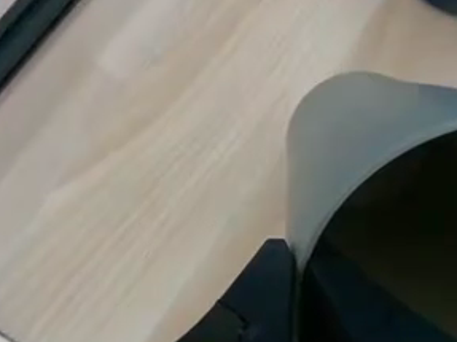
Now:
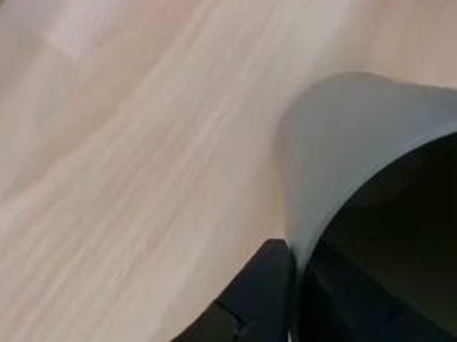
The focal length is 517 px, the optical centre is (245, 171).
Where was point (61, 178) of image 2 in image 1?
[107, 174]
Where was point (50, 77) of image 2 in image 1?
[97, 94]
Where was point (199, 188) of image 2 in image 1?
[219, 189]
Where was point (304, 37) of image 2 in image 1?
[310, 74]
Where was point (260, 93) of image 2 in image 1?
[272, 116]
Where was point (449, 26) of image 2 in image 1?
[425, 73]
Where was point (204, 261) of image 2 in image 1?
[219, 250]
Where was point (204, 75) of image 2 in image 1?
[228, 99]
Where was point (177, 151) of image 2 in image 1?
[203, 158]
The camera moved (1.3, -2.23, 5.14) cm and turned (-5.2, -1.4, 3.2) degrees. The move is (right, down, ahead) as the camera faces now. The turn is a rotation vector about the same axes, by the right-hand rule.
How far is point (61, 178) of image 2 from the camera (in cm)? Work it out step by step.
In image 1: (107, 174)
Lens distortion: small
Corrected for the turn = (107, 174) rotated by (5.2, 1.4, -3.2) degrees = (119, 134)
Parallax in x = 119 - 61 = 58 px
Pixels from centre = 119 - 245 = -126 px
Depth = (focal length * move right - pixels from centre * move ahead) / parallax = (517 * 1.3 - (-126) * 5.14) / 58 = (672.1 - (-647.64)) / 58 = 1319.74 / 58 = 22.8 cm
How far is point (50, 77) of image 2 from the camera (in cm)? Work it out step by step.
In image 1: (97, 94)
Lens distortion: small
Corrected for the turn = (97, 94) rotated by (5.2, 1.4, -3.2) degrees = (103, 54)
Parallax in x = 103 - 50 = 53 px
Pixels from centre = 103 - 245 = -142 px
Depth = (focal length * move right - pixels from centre * move ahead) / parallax = (517 * 1.3 - (-142) * 5.14) / 53 = (672.1 - (-729.88)) / 53 = 1401.98 / 53 = 26.5 cm
